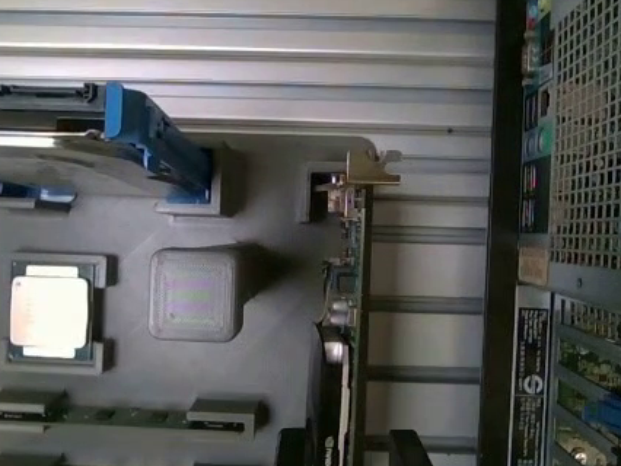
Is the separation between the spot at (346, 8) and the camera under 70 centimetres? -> Yes.
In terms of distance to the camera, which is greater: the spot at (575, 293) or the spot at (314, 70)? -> The spot at (314, 70).
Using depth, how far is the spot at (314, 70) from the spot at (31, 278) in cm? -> About 19.3 centimetres.
